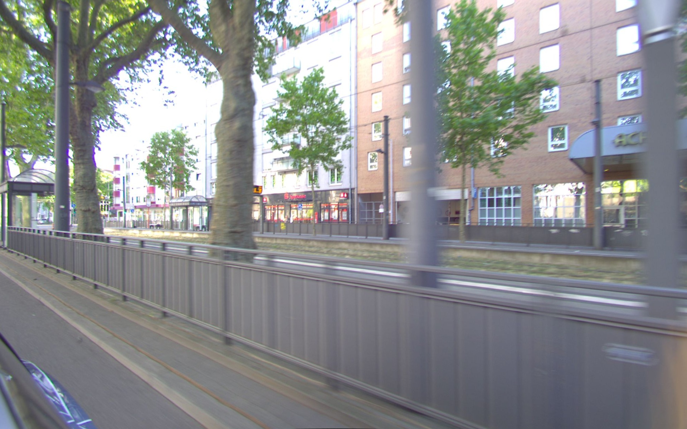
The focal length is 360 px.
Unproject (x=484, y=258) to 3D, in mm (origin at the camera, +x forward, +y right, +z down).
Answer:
(12903, 5289, 1580)

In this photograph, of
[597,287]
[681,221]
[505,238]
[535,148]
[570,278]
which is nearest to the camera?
[681,221]

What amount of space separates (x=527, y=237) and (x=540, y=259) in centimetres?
352

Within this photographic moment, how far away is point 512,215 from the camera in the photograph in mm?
26560

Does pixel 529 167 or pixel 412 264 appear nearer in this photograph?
pixel 412 264

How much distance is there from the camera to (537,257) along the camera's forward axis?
39.0 ft

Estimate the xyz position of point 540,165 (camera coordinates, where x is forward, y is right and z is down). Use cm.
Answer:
(2522, 1428, -327)

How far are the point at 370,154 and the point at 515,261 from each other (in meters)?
23.8

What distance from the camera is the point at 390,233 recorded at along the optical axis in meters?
19.5

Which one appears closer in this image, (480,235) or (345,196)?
(480,235)

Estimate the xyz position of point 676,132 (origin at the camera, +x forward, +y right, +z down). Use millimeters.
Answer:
(2995, 2840, -656)

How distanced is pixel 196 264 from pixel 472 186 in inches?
945

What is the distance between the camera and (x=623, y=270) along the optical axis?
10.1 meters

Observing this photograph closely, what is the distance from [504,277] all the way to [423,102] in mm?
7767

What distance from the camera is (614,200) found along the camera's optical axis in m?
22.9

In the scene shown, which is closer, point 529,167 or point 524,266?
point 524,266

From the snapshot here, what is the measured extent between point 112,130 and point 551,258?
34.4 metres

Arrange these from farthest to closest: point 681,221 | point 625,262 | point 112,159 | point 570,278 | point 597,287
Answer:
point 112,159
point 625,262
point 570,278
point 597,287
point 681,221

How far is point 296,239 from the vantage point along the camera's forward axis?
64.5 feet

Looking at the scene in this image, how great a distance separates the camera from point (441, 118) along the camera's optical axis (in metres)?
2.28

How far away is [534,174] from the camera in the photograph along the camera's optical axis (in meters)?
25.5

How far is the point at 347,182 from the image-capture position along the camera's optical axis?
36.4 meters

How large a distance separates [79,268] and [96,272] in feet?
3.57
